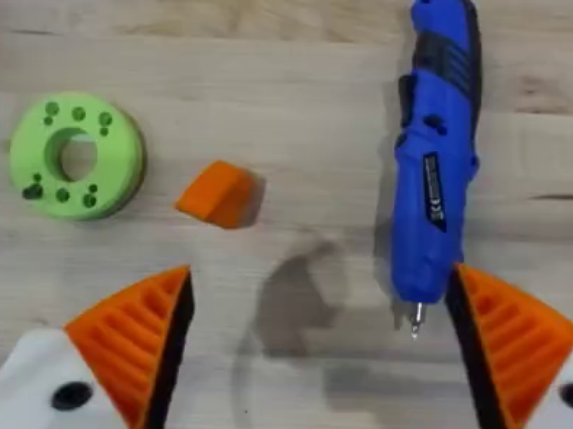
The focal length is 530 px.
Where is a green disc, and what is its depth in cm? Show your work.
Pixel: (69, 115)
Opposite edges: (10, 156), (143, 156)
Size in pixels = 143 - 10 = 133 px
Physical size ≈ 9.1 cm
Depth = focal length × physical size / size in pixels = 530 × 9.1 / 133 = 36.3 cm
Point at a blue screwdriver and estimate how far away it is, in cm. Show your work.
Pixel: (441, 87)
Opposite edges: (397, 167), (476, 171)
Size in pixels = √((476 - 397)² + (171 - 167)²) = 79 px
Physical size ≈ 5.1 cm
Depth = focal length × physical size / size in pixels = 530 × 5.1 / 79 = 34.2 cm
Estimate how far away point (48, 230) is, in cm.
38.8
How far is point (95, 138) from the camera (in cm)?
36.6
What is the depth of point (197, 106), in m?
0.39
